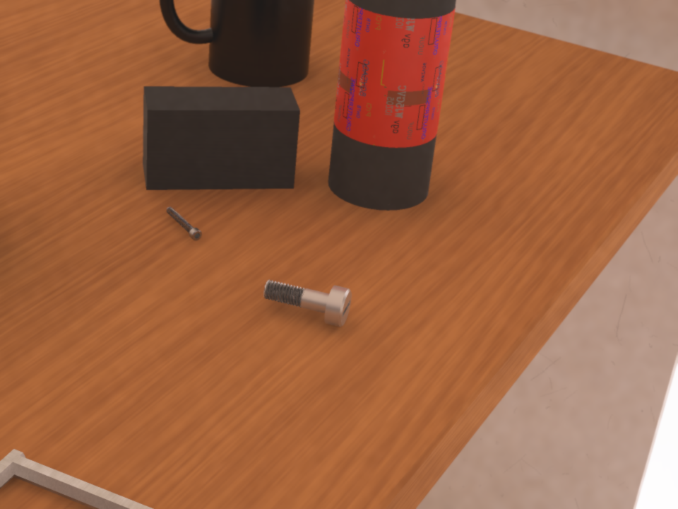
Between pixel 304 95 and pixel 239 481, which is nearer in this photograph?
pixel 239 481

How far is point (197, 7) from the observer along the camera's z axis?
3.157 ft

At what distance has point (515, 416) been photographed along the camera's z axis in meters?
1.208

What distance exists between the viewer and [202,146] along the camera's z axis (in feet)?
2.246

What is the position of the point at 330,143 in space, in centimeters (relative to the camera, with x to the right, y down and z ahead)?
(-0.5, -7.0, 76.8)

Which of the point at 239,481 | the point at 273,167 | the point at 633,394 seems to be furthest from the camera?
the point at 633,394

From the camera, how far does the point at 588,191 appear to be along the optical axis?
74.2 cm

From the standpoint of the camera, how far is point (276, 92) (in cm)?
70.4

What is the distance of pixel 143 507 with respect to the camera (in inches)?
18.05

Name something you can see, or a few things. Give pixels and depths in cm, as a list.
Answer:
- block (219, 138): 68.4 cm

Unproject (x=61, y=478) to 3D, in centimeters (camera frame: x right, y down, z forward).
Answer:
(-10.7, 8.6, 46.8)

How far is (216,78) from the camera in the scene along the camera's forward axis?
0.841 m

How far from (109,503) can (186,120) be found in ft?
0.895

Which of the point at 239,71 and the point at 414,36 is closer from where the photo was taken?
the point at 414,36

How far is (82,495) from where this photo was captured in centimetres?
46.3

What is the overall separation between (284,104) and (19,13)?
32.1cm

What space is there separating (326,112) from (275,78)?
0.051m

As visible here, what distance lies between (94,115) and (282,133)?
14.9 centimetres
